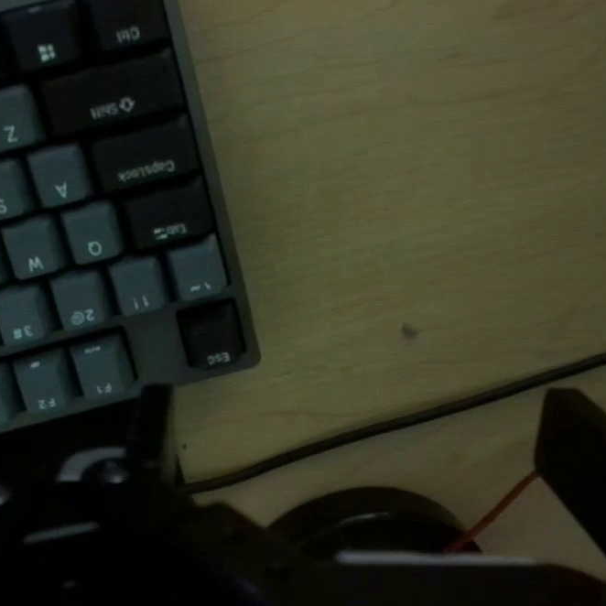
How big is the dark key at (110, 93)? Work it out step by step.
True size ≈ 4.0 cm
Opposite edges: (48, 109), (177, 77)
Apparent size = √((177 - 48)² + (109 - 77)²) = 133 px
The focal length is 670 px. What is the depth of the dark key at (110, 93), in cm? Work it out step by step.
Distance from the camera = focal length × true size / apparent size = 670 × 4.0 / 133 = 20.2 cm
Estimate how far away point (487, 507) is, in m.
0.310
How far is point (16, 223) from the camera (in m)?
0.213
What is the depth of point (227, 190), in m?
0.245
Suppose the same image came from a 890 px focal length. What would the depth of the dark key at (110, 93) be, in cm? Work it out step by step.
Distance from the camera = focal length × true size / apparent size = 890 × 4.0 / 133 = 26.8 cm
